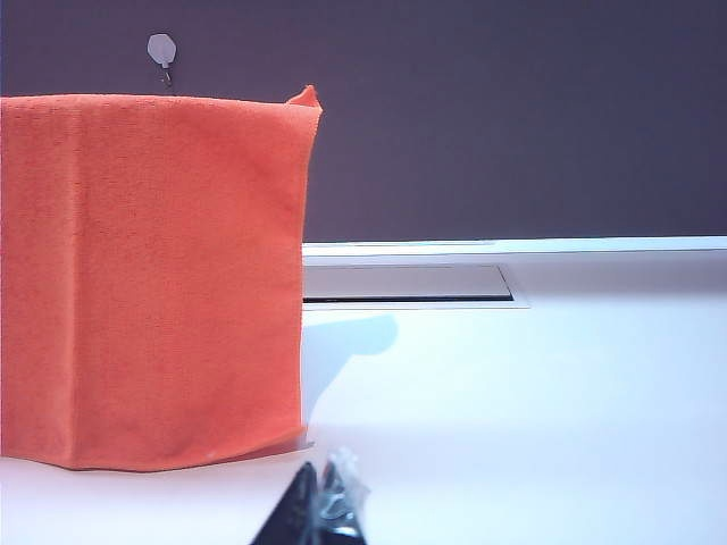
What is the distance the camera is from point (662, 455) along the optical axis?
0.336 m

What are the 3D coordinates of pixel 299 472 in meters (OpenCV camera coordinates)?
(-0.045, 0.128, 0.329)

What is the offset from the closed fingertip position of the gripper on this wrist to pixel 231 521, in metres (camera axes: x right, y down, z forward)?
(-0.071, 0.106, 0.201)

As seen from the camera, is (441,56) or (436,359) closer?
(436,359)

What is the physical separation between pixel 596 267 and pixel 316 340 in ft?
1.151

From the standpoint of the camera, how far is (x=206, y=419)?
34.6 cm

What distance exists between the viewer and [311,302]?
1.810ft

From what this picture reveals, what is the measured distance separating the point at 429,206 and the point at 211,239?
0.347 m

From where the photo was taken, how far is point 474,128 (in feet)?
1.935

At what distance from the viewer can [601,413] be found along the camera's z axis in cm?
37.6

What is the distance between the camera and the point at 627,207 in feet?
2.040

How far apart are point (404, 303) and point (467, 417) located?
18.4 centimetres

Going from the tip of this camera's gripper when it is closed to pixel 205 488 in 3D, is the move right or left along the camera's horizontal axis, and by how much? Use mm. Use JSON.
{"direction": "left", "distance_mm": 93}

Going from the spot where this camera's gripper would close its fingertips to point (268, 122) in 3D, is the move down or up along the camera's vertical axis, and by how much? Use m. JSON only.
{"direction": "up", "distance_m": 0.132}

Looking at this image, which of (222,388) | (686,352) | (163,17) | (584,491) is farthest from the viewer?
(163,17)

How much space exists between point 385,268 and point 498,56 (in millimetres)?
265

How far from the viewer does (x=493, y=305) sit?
1.748 feet

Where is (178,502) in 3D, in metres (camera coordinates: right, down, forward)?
(-0.115, 0.139, 0.312)

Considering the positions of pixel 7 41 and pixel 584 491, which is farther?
pixel 7 41

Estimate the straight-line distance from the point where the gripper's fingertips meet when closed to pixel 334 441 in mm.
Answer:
274

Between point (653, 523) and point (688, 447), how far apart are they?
0.259 feet

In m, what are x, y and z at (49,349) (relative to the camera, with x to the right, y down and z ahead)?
(-0.209, 0.051, 0.339)

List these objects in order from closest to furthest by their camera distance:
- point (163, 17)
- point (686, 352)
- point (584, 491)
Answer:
point (584, 491) → point (686, 352) → point (163, 17)

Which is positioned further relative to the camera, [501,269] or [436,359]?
[501,269]

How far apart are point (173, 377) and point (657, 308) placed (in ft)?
1.487

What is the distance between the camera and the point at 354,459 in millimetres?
342

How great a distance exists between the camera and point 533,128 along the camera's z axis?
587mm
